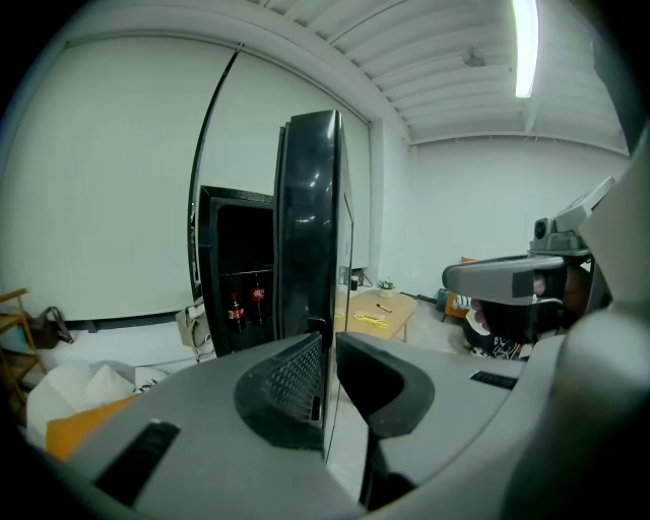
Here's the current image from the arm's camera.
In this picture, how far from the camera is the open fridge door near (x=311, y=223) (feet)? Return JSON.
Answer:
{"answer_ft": 0.4}
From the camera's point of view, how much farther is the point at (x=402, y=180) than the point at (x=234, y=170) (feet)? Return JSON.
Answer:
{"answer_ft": 3.8}
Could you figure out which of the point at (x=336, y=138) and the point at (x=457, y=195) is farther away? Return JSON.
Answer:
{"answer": "point at (x=457, y=195)"}
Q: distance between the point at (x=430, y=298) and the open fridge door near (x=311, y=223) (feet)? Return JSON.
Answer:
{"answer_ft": 9.1}
